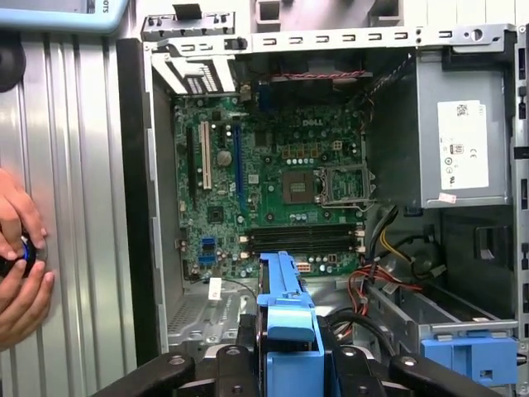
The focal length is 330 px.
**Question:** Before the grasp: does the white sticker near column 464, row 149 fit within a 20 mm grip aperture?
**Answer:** No.

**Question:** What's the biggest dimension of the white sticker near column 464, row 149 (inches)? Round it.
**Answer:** Approx. 3 in.

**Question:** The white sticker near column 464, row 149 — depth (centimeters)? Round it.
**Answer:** Approx. 29 cm.

